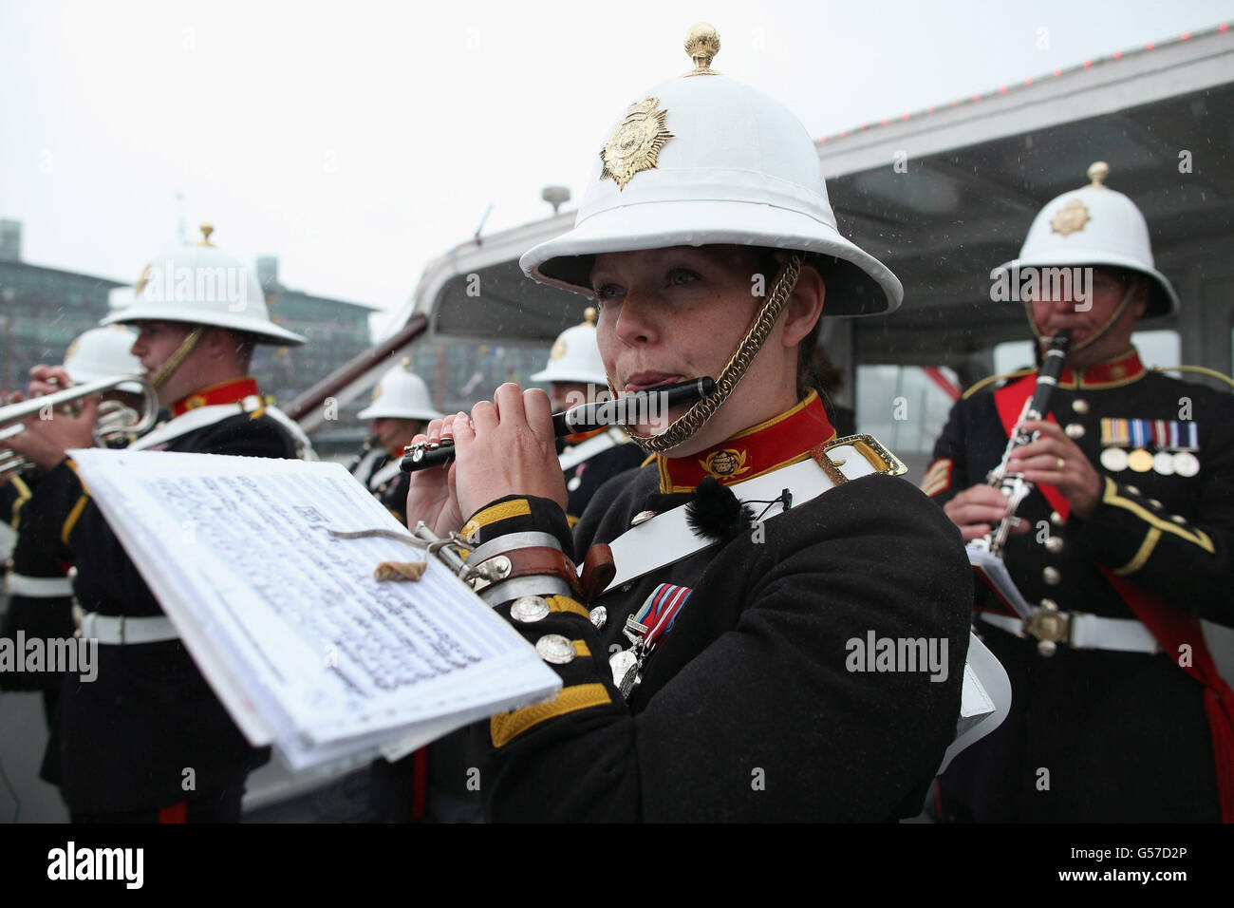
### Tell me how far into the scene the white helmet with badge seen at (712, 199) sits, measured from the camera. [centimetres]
74.5 centimetres.

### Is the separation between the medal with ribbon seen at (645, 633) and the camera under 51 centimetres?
No.

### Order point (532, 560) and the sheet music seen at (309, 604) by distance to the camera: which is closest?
The sheet music seen at (309, 604).

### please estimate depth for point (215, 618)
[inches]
18.9 inches.

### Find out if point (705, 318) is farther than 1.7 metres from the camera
No.

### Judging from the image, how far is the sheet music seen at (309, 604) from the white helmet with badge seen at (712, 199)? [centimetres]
42.9 centimetres.

